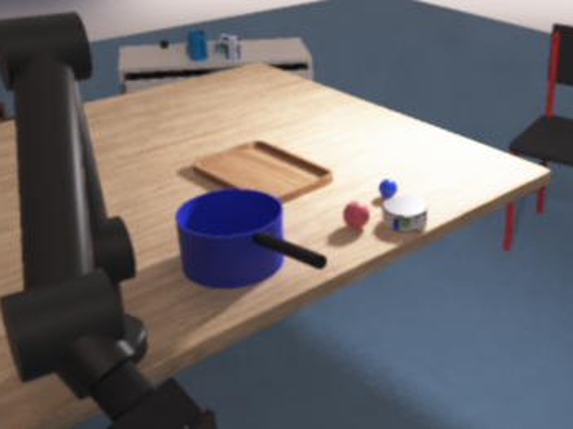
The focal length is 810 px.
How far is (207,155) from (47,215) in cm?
85.9

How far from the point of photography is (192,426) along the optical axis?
0.867m

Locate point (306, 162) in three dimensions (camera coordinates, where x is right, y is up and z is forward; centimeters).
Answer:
(4.2, 10.9, 171.6)

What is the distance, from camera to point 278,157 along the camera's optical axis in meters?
1.773

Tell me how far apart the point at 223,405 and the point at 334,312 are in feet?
1.818

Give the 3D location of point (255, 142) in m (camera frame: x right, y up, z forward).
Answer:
(-0.066, 0.159, 1.817)

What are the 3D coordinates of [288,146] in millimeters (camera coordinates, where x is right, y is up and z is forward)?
(5, 154, 1835)

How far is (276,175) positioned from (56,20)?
2.318 ft

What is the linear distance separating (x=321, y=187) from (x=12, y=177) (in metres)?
0.613

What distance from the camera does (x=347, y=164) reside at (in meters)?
1.736

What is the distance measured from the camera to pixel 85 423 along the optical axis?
8.184 feet

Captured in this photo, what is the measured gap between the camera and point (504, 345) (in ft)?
8.690

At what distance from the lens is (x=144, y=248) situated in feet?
4.794

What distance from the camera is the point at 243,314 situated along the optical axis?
4.155 ft

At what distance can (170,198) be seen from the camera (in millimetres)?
1626

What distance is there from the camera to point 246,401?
2.514 metres

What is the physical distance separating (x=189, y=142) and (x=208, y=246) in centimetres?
61.8
